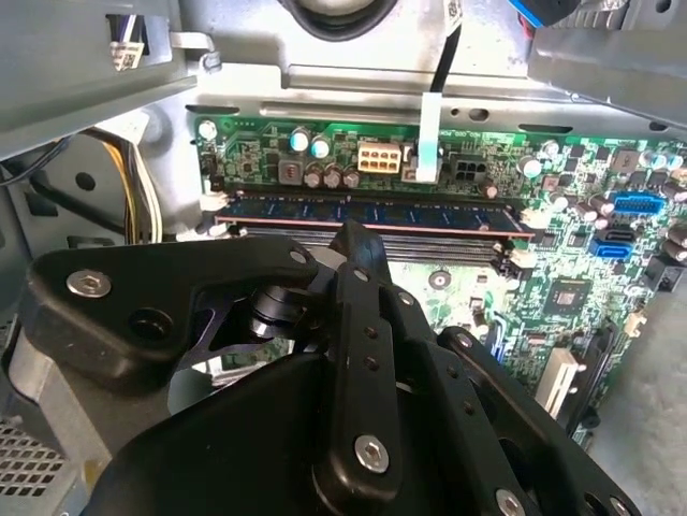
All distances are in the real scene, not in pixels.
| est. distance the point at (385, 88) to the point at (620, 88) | 10 centimetres |
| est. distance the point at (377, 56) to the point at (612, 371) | 23 centimetres |
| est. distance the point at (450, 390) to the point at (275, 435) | 4 centimetres |
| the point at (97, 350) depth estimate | 6 centimetres |
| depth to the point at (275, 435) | 7 centimetres |
